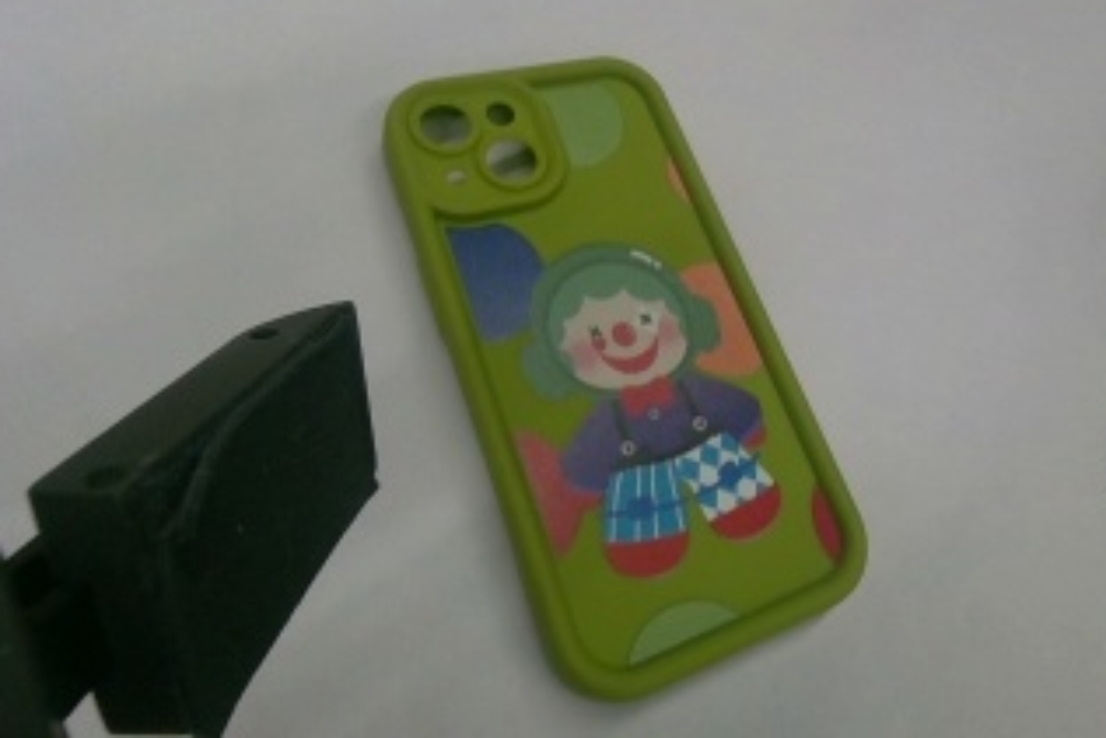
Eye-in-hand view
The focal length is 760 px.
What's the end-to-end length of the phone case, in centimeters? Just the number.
15.0
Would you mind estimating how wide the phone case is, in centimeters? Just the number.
7.6
